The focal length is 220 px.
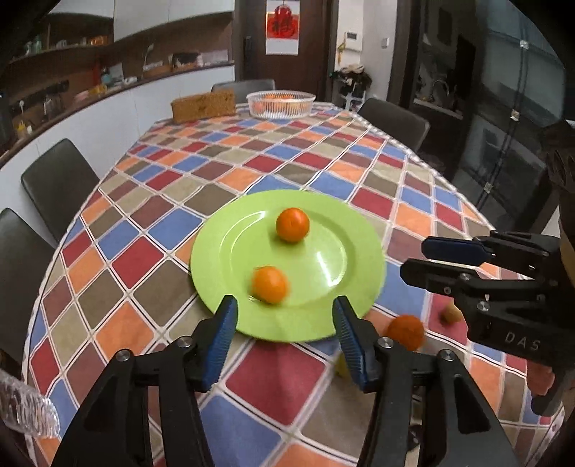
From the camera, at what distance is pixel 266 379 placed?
16.5cm

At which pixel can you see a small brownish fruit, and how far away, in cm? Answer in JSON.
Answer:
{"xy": [451, 314], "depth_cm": 18.6}

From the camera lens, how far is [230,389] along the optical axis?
0.157 meters

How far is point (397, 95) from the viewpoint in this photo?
1.375 m

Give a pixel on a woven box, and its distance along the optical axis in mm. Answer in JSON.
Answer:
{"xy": [203, 104], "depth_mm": 681}

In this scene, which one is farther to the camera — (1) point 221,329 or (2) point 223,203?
(2) point 223,203

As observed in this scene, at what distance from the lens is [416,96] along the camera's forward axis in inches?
65.32

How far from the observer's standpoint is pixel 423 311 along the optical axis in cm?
20.9

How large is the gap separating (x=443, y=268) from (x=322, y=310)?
0.122 meters

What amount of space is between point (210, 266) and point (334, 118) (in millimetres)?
762

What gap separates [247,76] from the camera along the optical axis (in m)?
1.725

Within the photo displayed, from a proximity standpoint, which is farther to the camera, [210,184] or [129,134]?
[129,134]

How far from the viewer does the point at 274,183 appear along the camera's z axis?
373 millimetres

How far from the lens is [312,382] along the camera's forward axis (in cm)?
16.4

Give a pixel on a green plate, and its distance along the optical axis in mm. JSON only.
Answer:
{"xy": [323, 305], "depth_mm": 206}

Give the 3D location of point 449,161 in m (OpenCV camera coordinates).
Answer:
(1.120, -0.563, 1.123)

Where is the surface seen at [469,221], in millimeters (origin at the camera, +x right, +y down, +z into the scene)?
(377, -46, 333)

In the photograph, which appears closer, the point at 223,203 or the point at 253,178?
the point at 223,203

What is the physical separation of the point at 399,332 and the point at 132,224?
391 millimetres

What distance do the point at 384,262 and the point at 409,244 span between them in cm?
8.6
